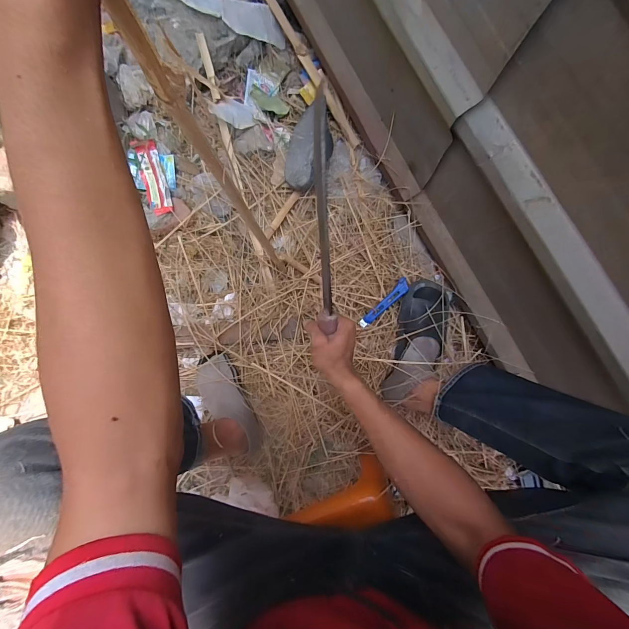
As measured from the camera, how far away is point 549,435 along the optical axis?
0.471 meters

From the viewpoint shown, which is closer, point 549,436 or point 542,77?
point 542,77

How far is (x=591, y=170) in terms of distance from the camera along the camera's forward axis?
1.378ft

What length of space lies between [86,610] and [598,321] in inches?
25.47

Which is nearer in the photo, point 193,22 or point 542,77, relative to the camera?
point 542,77

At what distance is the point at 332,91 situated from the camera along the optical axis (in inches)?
33.62

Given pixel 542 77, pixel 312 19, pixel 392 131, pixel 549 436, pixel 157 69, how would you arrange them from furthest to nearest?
pixel 312 19, pixel 392 131, pixel 549 436, pixel 542 77, pixel 157 69

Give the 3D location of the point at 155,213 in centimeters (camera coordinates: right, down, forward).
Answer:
(-38.7, -24.5, 76.2)

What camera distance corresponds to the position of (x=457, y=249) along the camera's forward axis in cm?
71.7

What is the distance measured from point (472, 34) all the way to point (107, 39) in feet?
2.741

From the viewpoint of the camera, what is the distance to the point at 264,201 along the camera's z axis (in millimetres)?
815

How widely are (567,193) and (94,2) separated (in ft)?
1.874

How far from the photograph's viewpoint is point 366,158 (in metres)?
0.835

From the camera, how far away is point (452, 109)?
519 mm

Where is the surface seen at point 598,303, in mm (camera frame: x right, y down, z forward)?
(427, -17, 470)

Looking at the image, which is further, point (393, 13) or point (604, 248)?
point (393, 13)

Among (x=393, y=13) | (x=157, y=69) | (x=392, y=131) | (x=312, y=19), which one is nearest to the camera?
(x=157, y=69)

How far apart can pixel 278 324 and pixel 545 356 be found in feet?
1.897

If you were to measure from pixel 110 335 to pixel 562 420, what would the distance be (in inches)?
22.89

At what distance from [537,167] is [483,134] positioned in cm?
9.9

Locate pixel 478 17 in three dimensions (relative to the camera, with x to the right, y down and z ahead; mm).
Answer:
(236, -428, 451)

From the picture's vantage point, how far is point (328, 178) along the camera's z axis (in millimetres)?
842

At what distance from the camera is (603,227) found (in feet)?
1.444
